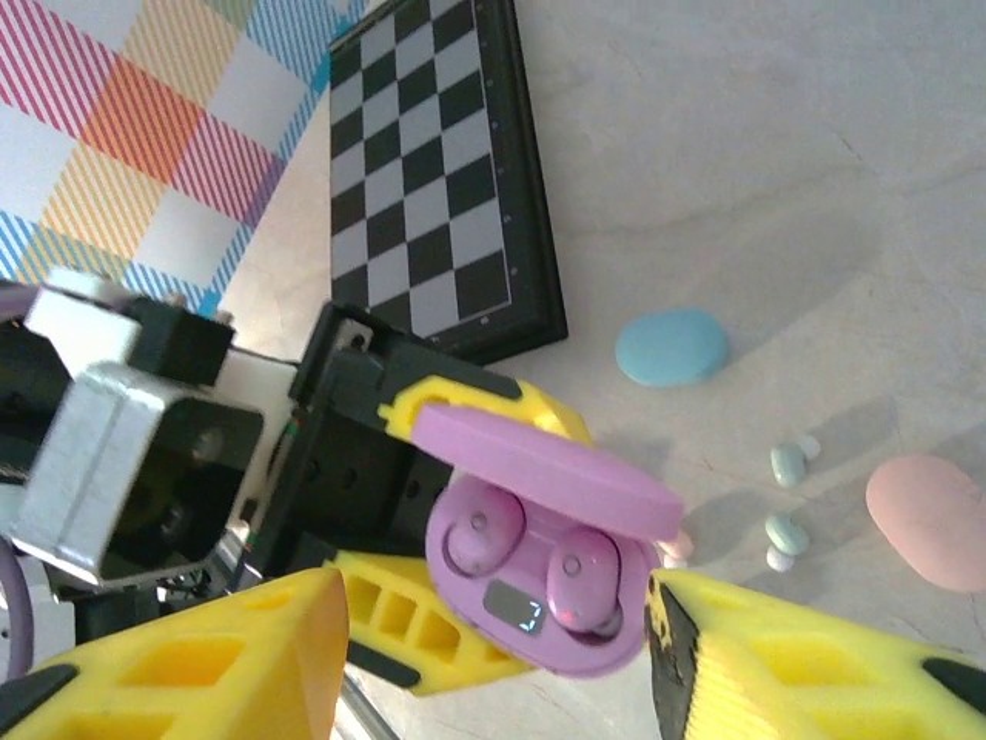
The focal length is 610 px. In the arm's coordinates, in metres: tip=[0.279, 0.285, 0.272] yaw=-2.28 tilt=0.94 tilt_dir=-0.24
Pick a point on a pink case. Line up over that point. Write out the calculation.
Pink case: pixel (546, 470)
Going straight down, the gripper lands at: (604, 596)
Error right in the image ≈ 0.002 m
Error up in the image ≈ 0.022 m
Image right, in the arm's axes = (cos(yaw), sin(yaw)) = (cos(-2.28), sin(-2.28)) = (-0.651, -0.759)
Image up, in the arm's axes = (-sin(yaw), cos(yaw)) = (0.759, -0.651)
Move = error right × image right + error up × image up = 0.002 × (-0.651, -0.759) + 0.022 × (0.759, -0.651) = (0.015, -0.016) m
New position = tip + move = (0.279, 0.285) + (0.015, -0.016) = (0.294, 0.269) m
Distance to move = √(0.015² + (-0.016)²) = 0.022 m
Lined up before moving (within 0.02 m)? 0.022 ≥ 0.02, so no
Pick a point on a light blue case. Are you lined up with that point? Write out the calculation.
Light blue case: pixel (672, 346)
Going straight down, the gripper lands at: (604, 596)
Error right in the image ≈ -0.025 m (measured in the arm's xy plane; from this camera angle, the point appears right of the landing spot)
Error up in the image ≈ 0.126 m
Image right, in the arm's axes = (cos(yaw), sin(yaw)) = (cos(-2.28), sin(-2.28)) = (-0.651, -0.759)
Image up, in the arm's axes = (-sin(yaw), cos(yaw)) = (0.759, -0.651)
Move = error right × image right + error up × image up = -0.025 × (-0.651, -0.759) + 0.126 × (0.759, -0.651) = (0.112, -0.063) m
New position = tip + move = (0.279, 0.285) + (0.112, -0.063) = (0.391, 0.222) m
Distance to move = √(0.112² + (-0.063)²) = 0.129 m
Lined up (within 0.02 m)? 0.129 ≥ 0.02, so no
